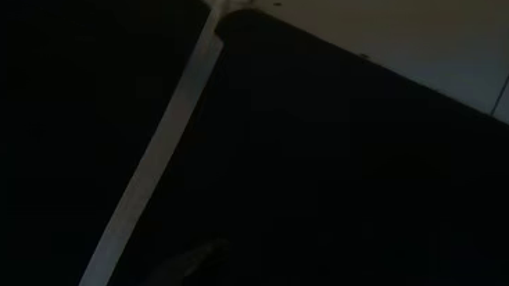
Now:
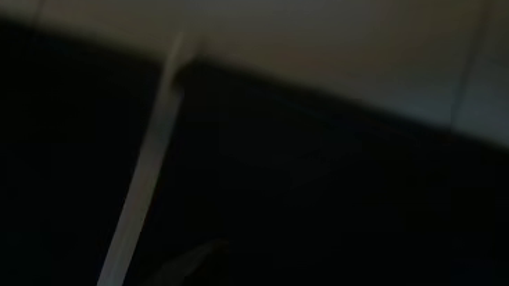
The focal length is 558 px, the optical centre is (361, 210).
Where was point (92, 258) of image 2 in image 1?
[109, 194]
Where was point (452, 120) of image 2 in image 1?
[494, 107]
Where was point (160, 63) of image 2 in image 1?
[208, 5]
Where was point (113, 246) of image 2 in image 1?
[132, 184]
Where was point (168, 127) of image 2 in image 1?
[206, 72]
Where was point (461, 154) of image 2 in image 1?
[498, 142]
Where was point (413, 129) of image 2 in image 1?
[454, 110]
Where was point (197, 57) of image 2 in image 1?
[245, 7]
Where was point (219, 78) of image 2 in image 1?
[265, 31]
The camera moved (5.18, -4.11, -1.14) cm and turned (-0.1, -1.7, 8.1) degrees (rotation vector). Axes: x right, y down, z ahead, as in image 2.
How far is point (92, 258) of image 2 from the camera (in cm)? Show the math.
Same point in image 1: (109, 194)
Lens distortion: small
Without the rotation = (109, 194) rotated by (0.1, 1.7, -8.1) degrees = (129, 227)
Shift in x = 129 - 92 = 37 px
Pixels from centre = 129 - 361 = -232 px
Depth = (focal length * move right - pixels from centre * move ahead) / shift = (558 * 5.18 - (-232) * (-1.14)) / 37 = (2890.44 - 264.48) / 37 = 2625.96 / 37 = 71.0 cm
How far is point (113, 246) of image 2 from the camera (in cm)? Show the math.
Same point in image 1: (132, 184)
Lens distortion: small
Without the rotation = (132, 184) rotated by (0.1, 1.7, -8.1) degrees = (150, 214)
Shift in x = 150 - 113 = 37 px
Pixels from centre = 150 - 361 = -211 px
Depth = (focal length * move right - pixels from centre * move ahead) / shift = (558 * 5.18 - (-211) * (-1.14)) / 37 = (2890.44 - 240.54) / 37 = 2649.9 / 37 = 71.6 cm
